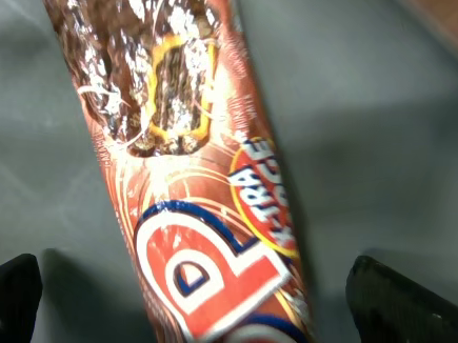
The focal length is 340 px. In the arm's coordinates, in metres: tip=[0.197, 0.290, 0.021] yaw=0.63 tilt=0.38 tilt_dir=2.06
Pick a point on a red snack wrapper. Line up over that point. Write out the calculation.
Red snack wrapper: at (143, 16)
Going straight down, the gripper lands at: (188, 275)
Gap right in the image ≈ -0.011 m
Gap up in the image ≈ 0.068 m
Image right, in the arm's axes = (cos(yaw), sin(yaw)) = (cos(0.63), sin(0.63)) = (0.808, 0.589)
Image up, in the arm's axes = (-sin(yaw), cos(yaw)) = (-0.589, 0.808)
Move = gap right · image right + gap up · image up = -0.011 · (0.808, 0.589) + 0.068 · (-0.589, 0.808) = (-0.049, 0.048) m
New position = tip + move = (0.197, 0.290) + (-0.049, 0.048) = (0.148, 0.338) m
Distance to move = √((-0.049)² + 0.048²) = 0.069 m
Lined up before moving (within 0.02 m)? 0.069 ≥ 0.02, so no
